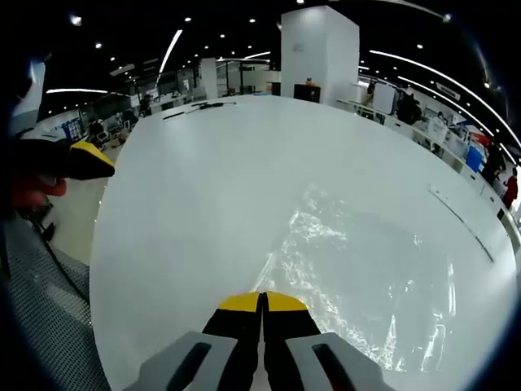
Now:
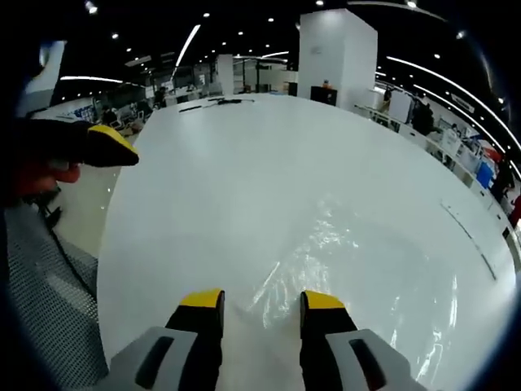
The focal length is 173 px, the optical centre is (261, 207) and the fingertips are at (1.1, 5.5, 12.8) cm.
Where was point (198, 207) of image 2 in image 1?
[183, 209]
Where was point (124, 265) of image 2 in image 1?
[115, 269]
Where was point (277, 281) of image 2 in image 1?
[266, 278]
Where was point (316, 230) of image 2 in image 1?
[301, 224]
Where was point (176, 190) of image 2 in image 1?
[162, 194]
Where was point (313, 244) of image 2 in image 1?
[299, 239]
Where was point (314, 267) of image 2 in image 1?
[302, 262]
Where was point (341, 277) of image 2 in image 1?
[330, 269]
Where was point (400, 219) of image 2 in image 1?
[389, 208]
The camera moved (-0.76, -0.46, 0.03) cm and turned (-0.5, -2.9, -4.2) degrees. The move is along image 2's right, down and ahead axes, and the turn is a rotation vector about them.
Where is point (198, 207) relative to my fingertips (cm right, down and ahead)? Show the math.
In image 1: (183, 209)
Lens distortion: small
With the camera's turn undone = (183, 209) rotated by (0.5, 2.9, 4.2) degrees = (193, 202)
Disparity in x = 193 − 198 = -5 px, too small to triangulate
Depth ≈ 20.3 cm
Right of the camera ≈ -7.8 cm
Down from the camera ≈ -0.1 cm
From the fingertips = (right, down, depth) − fingertips = (-7.8, -0.1, 20.3) − (1.1, 5.5, 12.8) = (-8.9, -5.6, 7.5) cm
If I closed now, would that point be between the fingertips? no
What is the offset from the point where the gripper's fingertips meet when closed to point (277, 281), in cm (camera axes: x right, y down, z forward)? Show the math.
In image 1: (266, 278)
Lens distortion: small
With the camera's turn undone = (266, 278) rotated by (0.5, 2.9, 4.2) degrees = (270, 277)
Disparity in x = 270 − 277 = -7 px, too small to triangulate
Depth ≈ 13.8 cm
Right of the camera ≈ 1.4 cm
Down from the camera ≈ 6.3 cm
From the fingertips = (right, down, depth) − fingertips = (1.4, 6.3, 13.8) − (1.1, 5.5, 12.8) = (0.3, 0.8, 1.0) cm
If I closed now, would that point be between the fingertips? maybe
